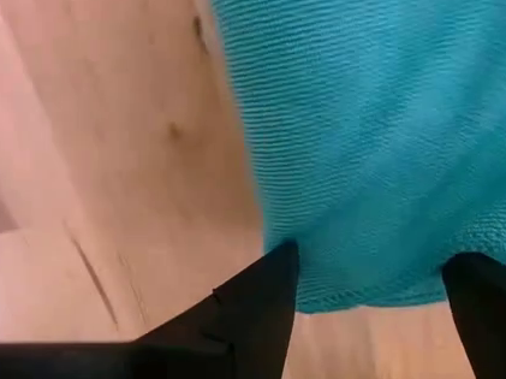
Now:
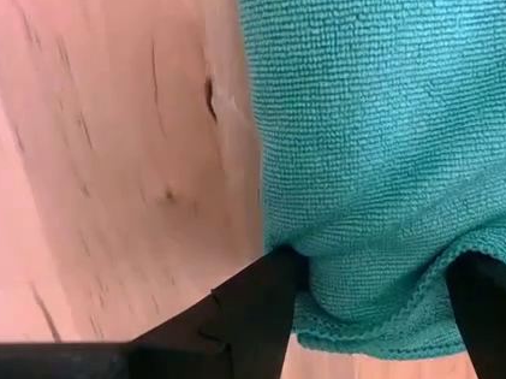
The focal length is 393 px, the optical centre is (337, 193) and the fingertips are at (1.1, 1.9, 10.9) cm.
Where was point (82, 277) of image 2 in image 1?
[109, 220]
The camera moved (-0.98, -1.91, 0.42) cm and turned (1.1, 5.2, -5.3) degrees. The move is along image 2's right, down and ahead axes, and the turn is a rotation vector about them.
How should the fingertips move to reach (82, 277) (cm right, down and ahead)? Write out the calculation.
Match in image 1: (109, 220)
Lens distortion: small
Corrected for the turn = (109, 220) rotated by (-1.1, -5.2, 5.3) degrees = (56, 205)
Disparity in y = 205 - 277 = -72 px
Pixels from centre = 205 - 193 = 12 px
Depth = (focal length * move down - pixels from centre * move ahead) / disparity = (393 * (-1.91) - 12 * 0.42) / (-72) = (-750.63 - 5.04) / (-72) = -755.67 / (-72) = 10.5 cm
Right of the camera = (x - centre x) * depth / focal length = (82 - 337) * 10.5 / 393 = -6.8 cm
Down from the camera = (y - centre y) * depth / focal length = (277 - 193) * 10.5 / 393 = 2.2 cm
Offset = (right, down, depth) - fingertips = (-6.8, 2.2, 10.5) - (1.1, 1.9, 10.9) = (-7.9, 0.3, -0.4) cm
Between the fingers? no
